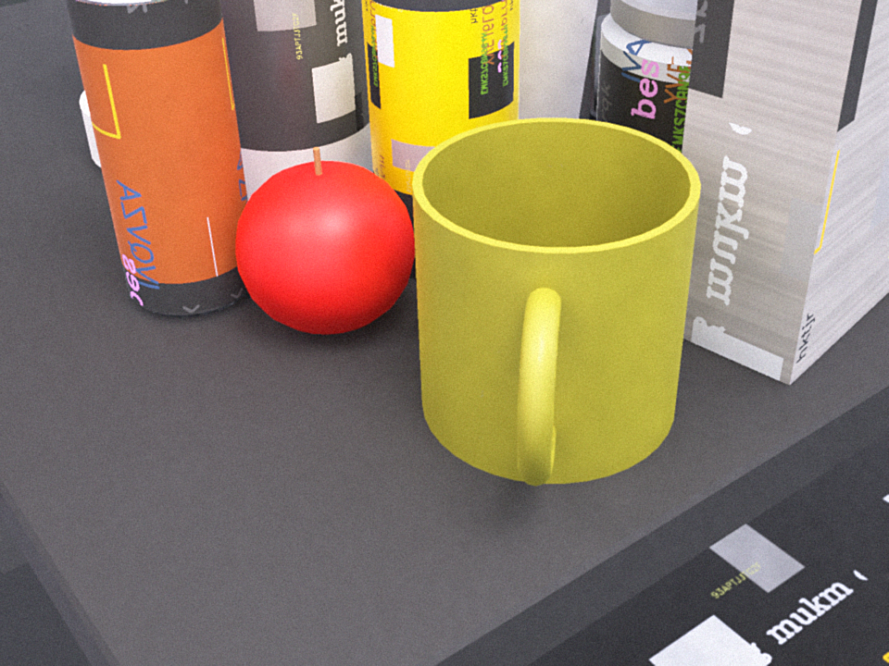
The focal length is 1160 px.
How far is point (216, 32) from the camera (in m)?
0.411
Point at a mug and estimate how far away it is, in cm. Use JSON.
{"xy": [579, 287], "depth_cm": 33.5}
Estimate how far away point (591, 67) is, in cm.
66.1
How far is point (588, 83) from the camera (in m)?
0.643
